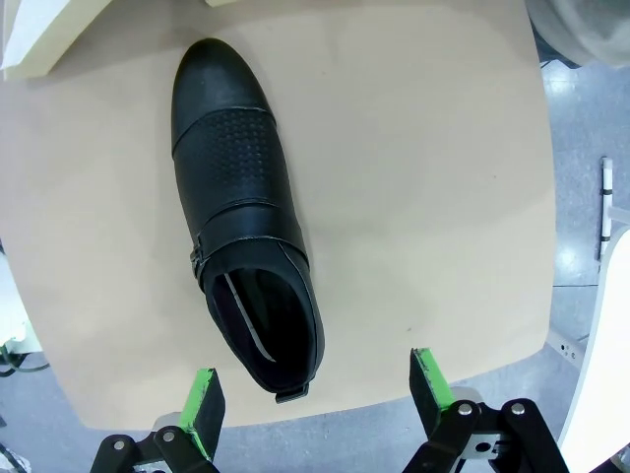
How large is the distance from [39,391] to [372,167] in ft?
6.276

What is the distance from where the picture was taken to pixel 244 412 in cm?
35.2

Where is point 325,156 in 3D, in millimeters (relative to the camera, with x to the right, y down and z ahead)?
(9, -73, 291)

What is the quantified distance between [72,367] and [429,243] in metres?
0.413

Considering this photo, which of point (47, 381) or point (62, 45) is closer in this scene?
point (62, 45)

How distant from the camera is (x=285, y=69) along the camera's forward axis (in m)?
0.270

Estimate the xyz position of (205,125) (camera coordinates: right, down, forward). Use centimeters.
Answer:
(-7.8, -8.4, 23.7)

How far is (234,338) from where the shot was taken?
23.7cm

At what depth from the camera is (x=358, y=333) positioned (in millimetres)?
335

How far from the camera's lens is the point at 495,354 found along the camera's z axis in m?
0.358

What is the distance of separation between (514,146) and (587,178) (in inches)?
54.64

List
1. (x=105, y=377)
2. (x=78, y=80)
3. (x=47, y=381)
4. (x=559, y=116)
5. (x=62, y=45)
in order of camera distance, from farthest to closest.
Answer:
(x=47, y=381) → (x=559, y=116) → (x=105, y=377) → (x=78, y=80) → (x=62, y=45)

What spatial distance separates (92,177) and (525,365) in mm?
1786

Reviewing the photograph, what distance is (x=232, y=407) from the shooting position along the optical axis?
0.349 meters

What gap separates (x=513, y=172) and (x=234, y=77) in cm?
26.4

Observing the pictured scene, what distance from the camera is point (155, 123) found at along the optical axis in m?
0.274

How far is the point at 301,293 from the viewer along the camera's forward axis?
0.225 m

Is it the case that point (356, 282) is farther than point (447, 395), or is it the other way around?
point (356, 282)

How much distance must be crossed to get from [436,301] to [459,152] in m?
0.143

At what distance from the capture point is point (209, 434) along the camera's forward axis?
0.345 feet

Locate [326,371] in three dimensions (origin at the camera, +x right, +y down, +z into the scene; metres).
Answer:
(0.011, 0.129, 0.345)

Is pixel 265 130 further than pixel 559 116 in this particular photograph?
No

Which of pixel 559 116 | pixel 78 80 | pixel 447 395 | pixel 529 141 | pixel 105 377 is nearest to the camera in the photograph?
pixel 447 395
